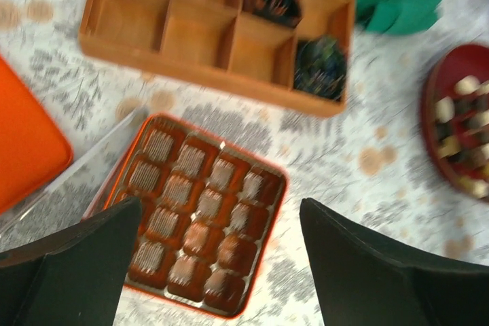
- Quick one: fingertip distance to the orange lid in millimeters?
- 295mm
- how far is the hand from the tray seen at <210, 190> at the finger tips
Use millimeters.
- 216mm
